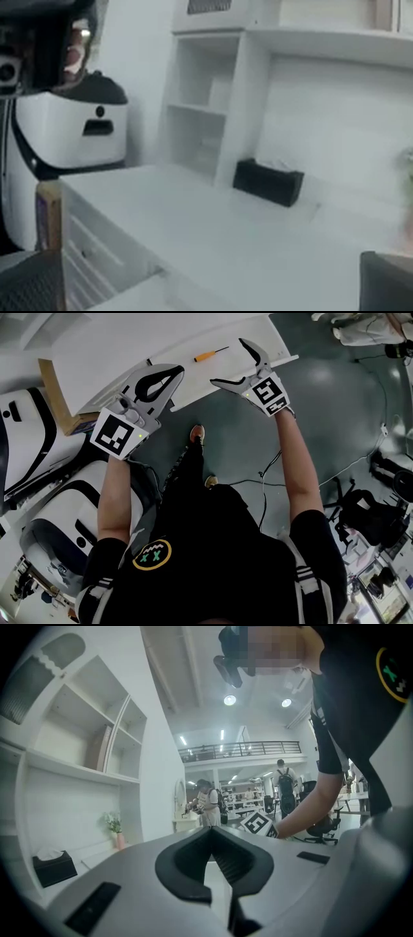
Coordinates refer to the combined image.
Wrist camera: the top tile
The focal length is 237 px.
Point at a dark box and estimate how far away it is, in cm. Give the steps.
Position in the image: (270, 182)
Opposite edges: (235, 173), (299, 191)
Size in the image = sqrt((299 - 235)**2 + (191 - 173)**2) = 66 px
Physical size ~ 20.5 cm
Distance = focal length * physical size / size in the image = 237 * 20.5 / 66 = 73.6 cm
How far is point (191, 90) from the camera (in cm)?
94.4
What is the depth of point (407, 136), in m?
0.608
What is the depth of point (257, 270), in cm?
37.1
